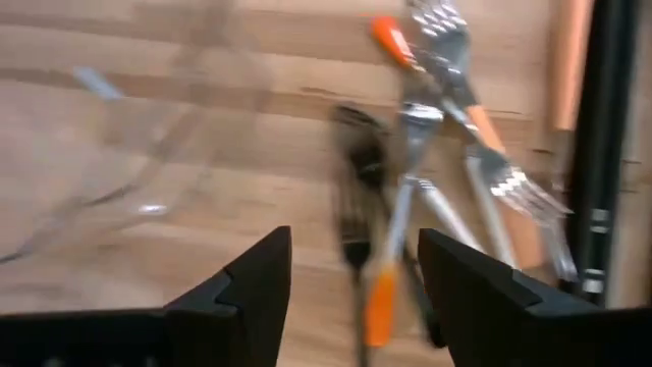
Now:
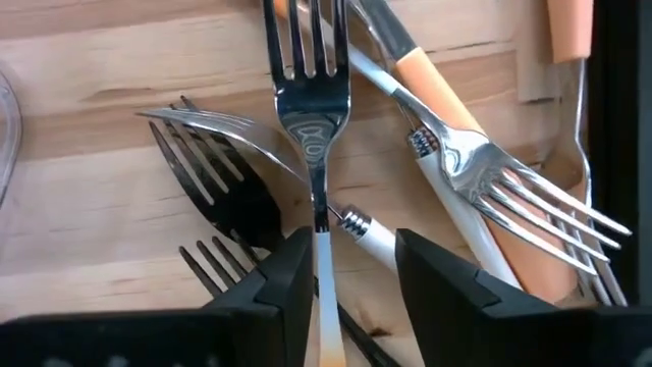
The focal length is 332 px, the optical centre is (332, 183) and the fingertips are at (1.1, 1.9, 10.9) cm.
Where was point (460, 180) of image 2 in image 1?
[489, 177]
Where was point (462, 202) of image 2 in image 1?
[486, 189]
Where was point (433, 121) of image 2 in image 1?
[481, 142]
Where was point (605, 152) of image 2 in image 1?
[572, 185]
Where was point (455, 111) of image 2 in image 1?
[494, 141]
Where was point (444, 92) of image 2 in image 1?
[490, 130]
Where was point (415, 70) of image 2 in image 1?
[477, 116]
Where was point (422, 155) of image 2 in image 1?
[470, 159]
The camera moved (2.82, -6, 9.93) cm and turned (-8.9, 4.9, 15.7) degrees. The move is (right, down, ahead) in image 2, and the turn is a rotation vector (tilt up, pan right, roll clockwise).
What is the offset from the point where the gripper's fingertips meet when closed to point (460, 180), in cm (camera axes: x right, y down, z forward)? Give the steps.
In image 1: (489, 177)
Lens distortion: small
With the camera's turn undone = (489, 177) rotated by (8.9, -4.9, -15.7) degrees = (445, 88)
Disparity in y = 88 − 180 = -92 px
Pixels from centre = 88 − 183 = -95 px
Depth = (focal length × move down − pixels from centre × move ahead) / disparity = (332 × (-6) − (-95) × 9.93) / (-92) = (-1992 − (-943.35)) / (-92) = -1048.65 / (-92) = 11.4 cm
Right of the camera = (x − centre x) × depth / focal length = (460 − 332) × 11.4 / 332 = 4.4 cm
Down from the camera = (y − centre y) × depth / focal length = (180 − 183) × 11.4 / 332 = -0.1 cm
From the fingertips = (right, down, depth) − fingertips = (4.4, -0.1, 11.4) − (1.1, 1.9, 10.9) = (3.3, -2.0, 0.5) cm
If I closed now, would that point be between the fingertips? maybe
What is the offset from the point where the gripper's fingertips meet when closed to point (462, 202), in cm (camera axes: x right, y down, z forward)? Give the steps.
In image 1: (486, 189)
Lens distortion: small
With the camera's turn undone = (486, 189) rotated by (8.9, -4.9, -15.7) degrees = (445, 101)
Disparity in y = 101 − 202 = -101 px
Pixels from centre = 101 − 183 = -82 px
Depth = (focal length × move down − pixels from centre × move ahead) / disparity = (332 × (-6) − (-82) × 9.93) / (-101) = (-1992 − (-814.26)) / (-101) = -1177.74 / (-101) = 11.7 cm
Right of the camera = (x − centre x) × depth / focal length = (462 − 332) × 11.7 / 332 = 4.6 cm
Down from the camera = (y − centre y) × depth / focal length = (202 − 183) × 11.7 / 332 = 0.7 cm
From the fingertips = (right, down, depth) − fingertips = (4.6, 0.7, 11.7) − (1.1, 1.9, 10.9) = (3.5, -1.2, 0.8) cm
If I closed now, would that point be between the fingertips? maybe
